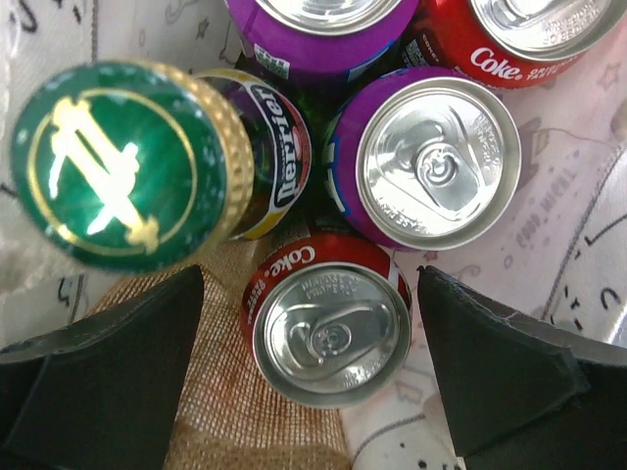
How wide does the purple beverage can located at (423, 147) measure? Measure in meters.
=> Roughly 0.063 m.
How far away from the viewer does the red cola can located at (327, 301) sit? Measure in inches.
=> About 4.9 in from the camera.
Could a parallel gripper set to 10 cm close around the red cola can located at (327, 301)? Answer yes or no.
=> yes
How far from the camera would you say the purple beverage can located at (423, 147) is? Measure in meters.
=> Roughly 0.120 m.
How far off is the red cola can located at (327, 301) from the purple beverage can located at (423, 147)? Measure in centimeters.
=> About 5.8 cm apart.
